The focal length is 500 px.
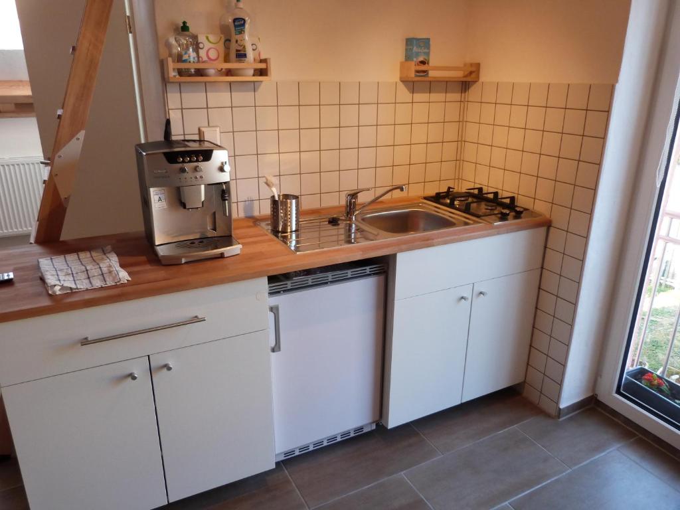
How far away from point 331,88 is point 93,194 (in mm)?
1331

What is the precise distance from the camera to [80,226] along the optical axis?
2602 millimetres

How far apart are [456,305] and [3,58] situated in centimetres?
393

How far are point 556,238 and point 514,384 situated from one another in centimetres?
73

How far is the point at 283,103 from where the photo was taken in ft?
6.82

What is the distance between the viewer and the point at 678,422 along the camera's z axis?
6.65ft

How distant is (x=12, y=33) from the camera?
3873 millimetres

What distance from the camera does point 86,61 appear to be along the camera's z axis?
168 cm

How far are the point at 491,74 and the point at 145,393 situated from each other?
6.47ft

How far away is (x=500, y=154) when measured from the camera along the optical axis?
234 cm

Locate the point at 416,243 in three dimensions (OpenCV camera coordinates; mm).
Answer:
(276, -42, 1826)

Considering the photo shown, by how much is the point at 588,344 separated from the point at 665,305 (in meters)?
0.34

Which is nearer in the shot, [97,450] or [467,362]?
[97,450]

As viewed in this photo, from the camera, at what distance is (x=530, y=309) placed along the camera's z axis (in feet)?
7.39

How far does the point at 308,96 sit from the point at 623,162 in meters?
1.28

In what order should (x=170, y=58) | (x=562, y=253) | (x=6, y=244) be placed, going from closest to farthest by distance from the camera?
1. (x=170, y=58)
2. (x=562, y=253)
3. (x=6, y=244)

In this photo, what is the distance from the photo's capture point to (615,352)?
2.20 m

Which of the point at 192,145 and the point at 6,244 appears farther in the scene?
the point at 6,244

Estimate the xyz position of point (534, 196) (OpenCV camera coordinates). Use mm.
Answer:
(843, -252, 2188)

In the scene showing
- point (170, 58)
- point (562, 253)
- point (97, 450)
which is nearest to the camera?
point (97, 450)

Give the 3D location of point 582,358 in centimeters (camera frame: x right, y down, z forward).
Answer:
(105, 45, 219)

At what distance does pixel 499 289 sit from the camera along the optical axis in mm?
2127

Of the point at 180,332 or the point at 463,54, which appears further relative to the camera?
the point at 463,54
